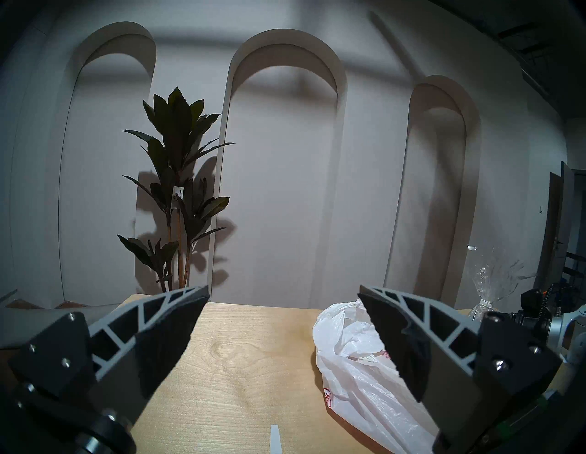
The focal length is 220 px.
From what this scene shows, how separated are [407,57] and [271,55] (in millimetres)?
1037

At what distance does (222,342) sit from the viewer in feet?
1.387

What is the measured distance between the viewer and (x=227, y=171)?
1.594 m

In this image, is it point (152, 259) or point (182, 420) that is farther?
point (152, 259)

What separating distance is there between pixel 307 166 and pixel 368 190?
480 millimetres

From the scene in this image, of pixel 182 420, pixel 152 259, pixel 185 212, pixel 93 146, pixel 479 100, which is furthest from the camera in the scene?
pixel 479 100

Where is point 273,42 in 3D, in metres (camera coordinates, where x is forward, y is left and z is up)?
(1.472, 0.114, 1.342)

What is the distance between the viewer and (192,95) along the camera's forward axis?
1.311m

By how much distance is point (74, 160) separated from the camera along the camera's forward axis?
1.415 meters

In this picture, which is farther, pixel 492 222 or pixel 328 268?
pixel 492 222

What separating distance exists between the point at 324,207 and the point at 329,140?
0.513 m

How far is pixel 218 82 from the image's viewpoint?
1.322 m

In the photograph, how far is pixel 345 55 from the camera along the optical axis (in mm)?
1411

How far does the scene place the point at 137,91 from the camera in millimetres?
1418

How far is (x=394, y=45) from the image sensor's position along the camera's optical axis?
4.748 ft

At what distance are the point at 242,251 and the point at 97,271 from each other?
3.893 feet

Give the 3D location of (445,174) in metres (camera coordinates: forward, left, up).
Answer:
(1.840, -1.392, 0.453)

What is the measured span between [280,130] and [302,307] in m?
1.393

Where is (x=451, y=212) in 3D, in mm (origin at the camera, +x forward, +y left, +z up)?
(1888, -1473, 118)

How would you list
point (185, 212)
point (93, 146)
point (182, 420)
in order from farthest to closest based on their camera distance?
1. point (93, 146)
2. point (185, 212)
3. point (182, 420)

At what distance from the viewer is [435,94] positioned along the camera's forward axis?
68.53 inches

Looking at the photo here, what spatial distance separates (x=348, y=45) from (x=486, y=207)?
1.758 m

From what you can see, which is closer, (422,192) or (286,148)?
(286,148)
